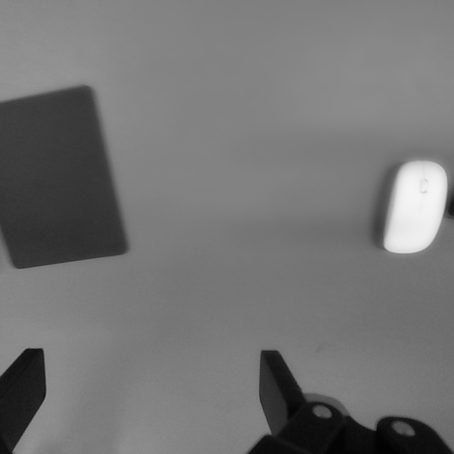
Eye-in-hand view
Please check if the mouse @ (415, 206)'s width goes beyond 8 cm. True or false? false
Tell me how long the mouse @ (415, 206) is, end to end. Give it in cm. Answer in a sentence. It's 11.1 cm long.
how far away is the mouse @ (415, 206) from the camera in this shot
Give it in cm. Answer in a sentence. That's 41.5 cm.
